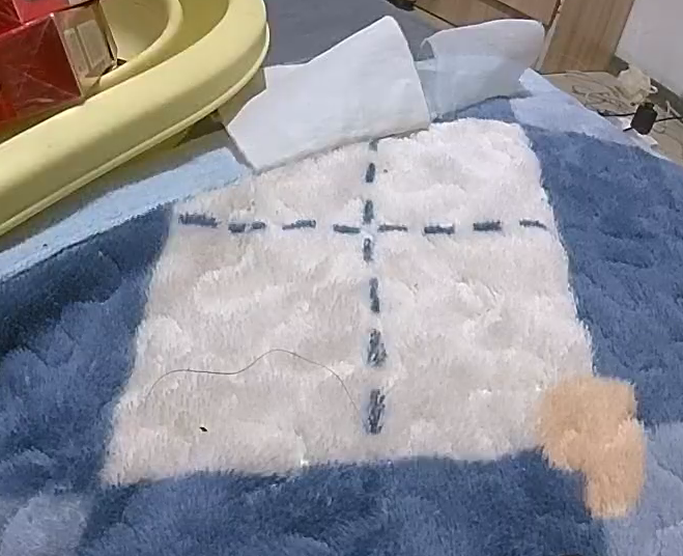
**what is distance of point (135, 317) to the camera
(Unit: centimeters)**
14 cm

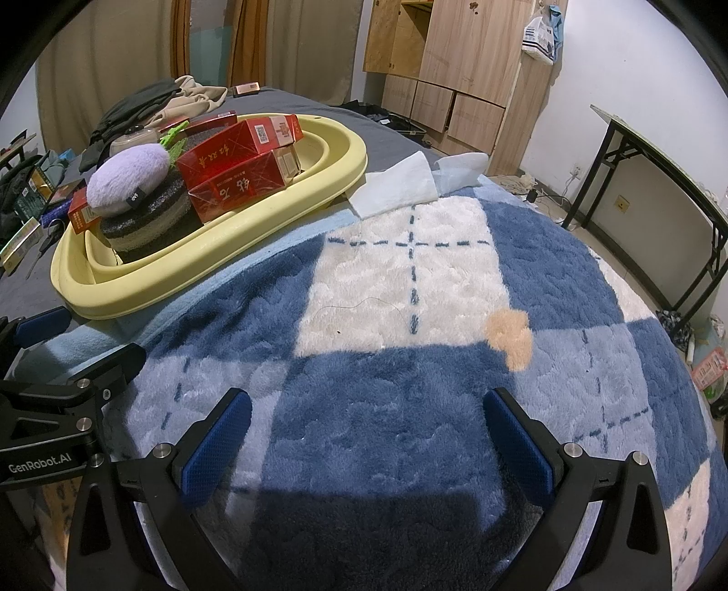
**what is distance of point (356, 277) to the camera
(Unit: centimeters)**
14 cm

